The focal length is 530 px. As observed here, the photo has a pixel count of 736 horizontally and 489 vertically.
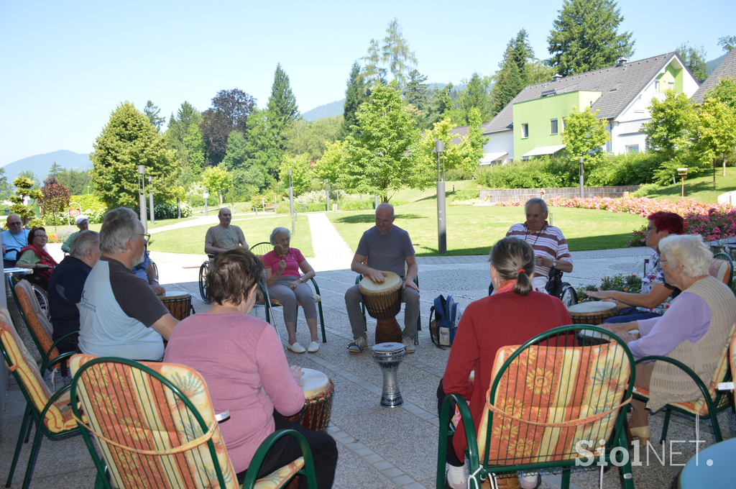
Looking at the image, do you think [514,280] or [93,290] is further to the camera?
[93,290]

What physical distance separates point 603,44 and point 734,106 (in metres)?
38.7

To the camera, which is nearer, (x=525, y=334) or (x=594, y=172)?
(x=525, y=334)

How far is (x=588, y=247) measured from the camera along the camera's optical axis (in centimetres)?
1558

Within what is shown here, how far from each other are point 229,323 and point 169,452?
51 cm

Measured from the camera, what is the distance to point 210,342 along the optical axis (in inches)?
81.6

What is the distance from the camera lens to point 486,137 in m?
51.7

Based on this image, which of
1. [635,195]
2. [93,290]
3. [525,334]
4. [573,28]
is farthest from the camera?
[573,28]

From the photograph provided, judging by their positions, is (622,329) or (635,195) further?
(635,195)

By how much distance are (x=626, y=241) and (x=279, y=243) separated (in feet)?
43.3

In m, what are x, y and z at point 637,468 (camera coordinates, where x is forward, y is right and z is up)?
(3.13, 1.60, -1.33)

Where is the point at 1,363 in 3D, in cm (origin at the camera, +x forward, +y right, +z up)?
(440, -306, -99)

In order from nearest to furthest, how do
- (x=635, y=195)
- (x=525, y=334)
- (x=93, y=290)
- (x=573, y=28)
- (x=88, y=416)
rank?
1. (x=88, y=416)
2. (x=525, y=334)
3. (x=93, y=290)
4. (x=635, y=195)
5. (x=573, y=28)

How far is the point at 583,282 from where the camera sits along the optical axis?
9547 millimetres

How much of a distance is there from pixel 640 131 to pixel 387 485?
38.0 metres

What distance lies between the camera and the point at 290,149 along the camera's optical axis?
7675 centimetres

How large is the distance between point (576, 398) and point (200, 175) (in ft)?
245

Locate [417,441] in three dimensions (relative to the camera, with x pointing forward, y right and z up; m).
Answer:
(3.58, 0.34, -1.34)

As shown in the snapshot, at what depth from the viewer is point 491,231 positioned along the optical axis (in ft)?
68.9

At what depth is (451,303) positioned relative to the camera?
5.76m

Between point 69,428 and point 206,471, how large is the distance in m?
1.49

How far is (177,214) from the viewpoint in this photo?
4009cm

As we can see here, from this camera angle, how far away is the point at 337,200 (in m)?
46.7
